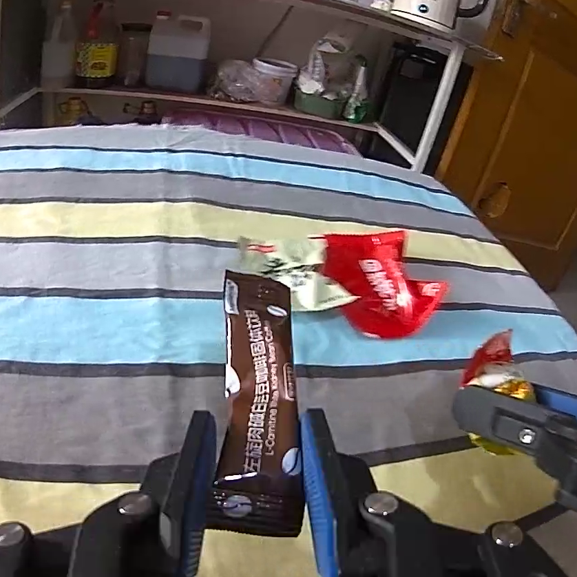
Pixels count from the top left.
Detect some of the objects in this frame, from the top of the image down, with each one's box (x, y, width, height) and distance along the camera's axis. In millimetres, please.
1. white plastic jug: [148, 12, 63, 48]; 919 mm
2. red snack packet: [322, 231, 126, 107]; 257 mm
3. light green snack packet: [238, 238, 118, 73]; 266 mm

